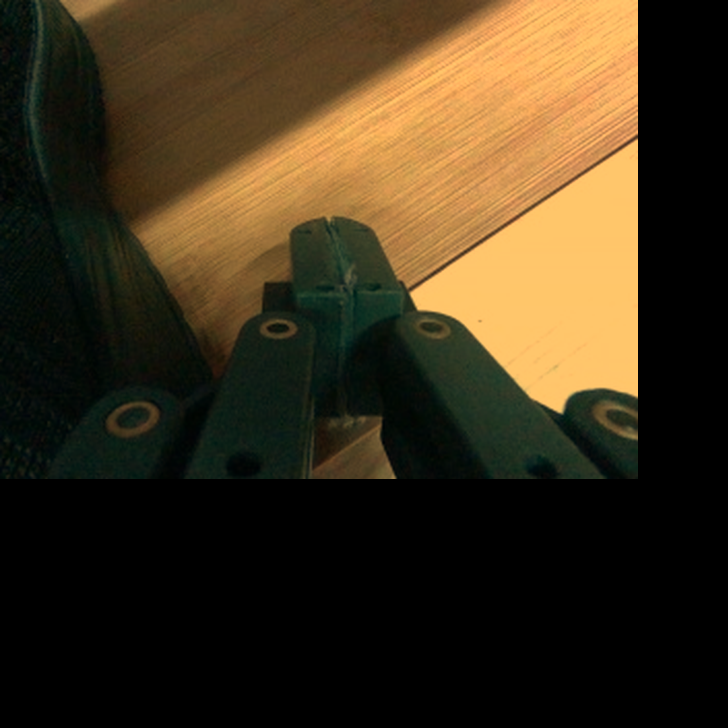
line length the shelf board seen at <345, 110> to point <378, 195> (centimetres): 3.0
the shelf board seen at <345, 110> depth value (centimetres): 13.5
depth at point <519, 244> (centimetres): 11.5
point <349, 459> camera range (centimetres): 8.7
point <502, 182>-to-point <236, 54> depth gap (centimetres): 2.7
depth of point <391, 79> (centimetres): 13.8
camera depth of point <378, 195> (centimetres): 12.3
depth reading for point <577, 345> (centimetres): 10.6
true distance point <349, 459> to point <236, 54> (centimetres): 12.6
